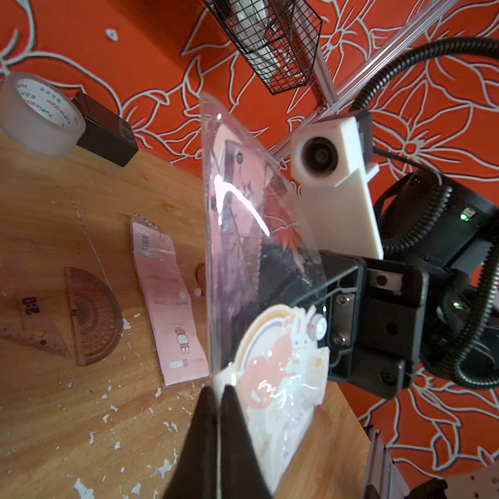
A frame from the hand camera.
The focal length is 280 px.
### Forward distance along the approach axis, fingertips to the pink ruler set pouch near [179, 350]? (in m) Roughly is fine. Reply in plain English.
The remaining forward travel before the fingers are even with the pink ruler set pouch near [179, 350] is 0.19m.

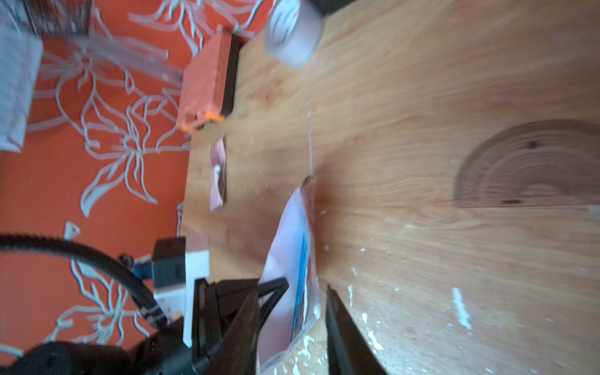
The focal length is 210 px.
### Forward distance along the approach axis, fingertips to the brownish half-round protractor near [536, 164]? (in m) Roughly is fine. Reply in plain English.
The remaining forward travel before the fingers are even with the brownish half-round protractor near [536, 164] is 0.08m.

